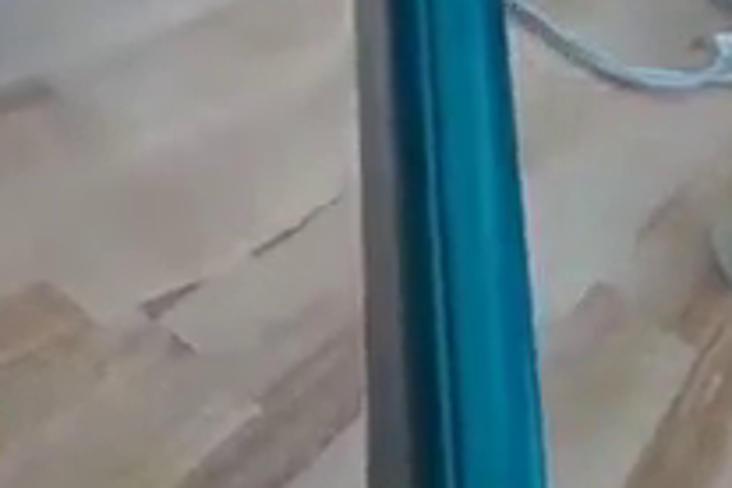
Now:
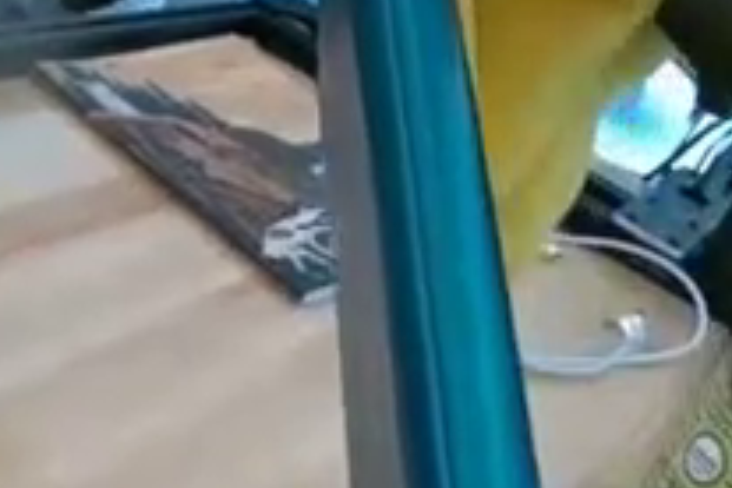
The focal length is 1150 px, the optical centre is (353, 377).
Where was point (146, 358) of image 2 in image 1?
[224, 38]
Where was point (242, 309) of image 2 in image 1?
out of view
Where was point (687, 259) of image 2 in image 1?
out of view
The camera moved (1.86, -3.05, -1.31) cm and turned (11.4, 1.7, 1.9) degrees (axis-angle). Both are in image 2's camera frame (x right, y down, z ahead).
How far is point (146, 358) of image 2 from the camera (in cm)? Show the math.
Match in image 1: (224, 38)
Lens distortion: small
Corrected for the turn = (224, 38) rotated by (-11.4, -1.7, -1.9) degrees = (188, 280)
Shift in y = 280 - 358 = -78 px
Pixels from centre = 280 - 377 = -97 px
Depth = (focal length * move down - pixels from centre * move ahead) / shift = (1150 * (-3.05) - (-97) * (-1.31)) / (-78) = (-3507.5 - 127.07) / (-78) = -3634.57 / (-78) = 46.6 cm
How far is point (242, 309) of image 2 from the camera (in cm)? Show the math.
Match in image 1: out of view, so can't triangulate
Estimated depth ~ 52.0 cm
